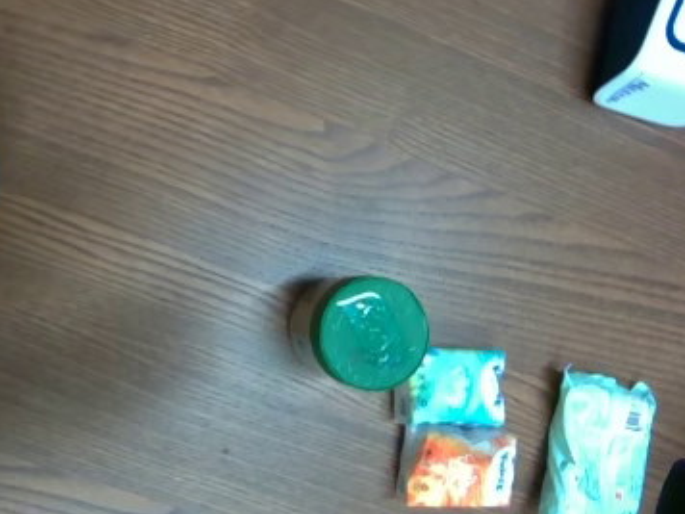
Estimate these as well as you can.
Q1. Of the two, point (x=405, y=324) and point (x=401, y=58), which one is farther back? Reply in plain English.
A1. Point (x=401, y=58) lies farther out.

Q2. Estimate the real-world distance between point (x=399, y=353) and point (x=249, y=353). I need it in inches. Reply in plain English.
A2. That's roughly 4.5 in.

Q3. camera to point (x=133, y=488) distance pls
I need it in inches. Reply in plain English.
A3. Approximately 15.5 in.

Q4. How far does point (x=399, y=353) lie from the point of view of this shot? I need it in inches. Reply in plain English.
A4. Somewhere near 14.2 in.

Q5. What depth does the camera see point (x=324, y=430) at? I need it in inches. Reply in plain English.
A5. That's 17.0 in.

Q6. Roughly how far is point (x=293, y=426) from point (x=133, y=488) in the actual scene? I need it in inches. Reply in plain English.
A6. Close to 4.5 in.

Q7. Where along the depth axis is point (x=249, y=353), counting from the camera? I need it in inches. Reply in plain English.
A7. About 16.6 in.

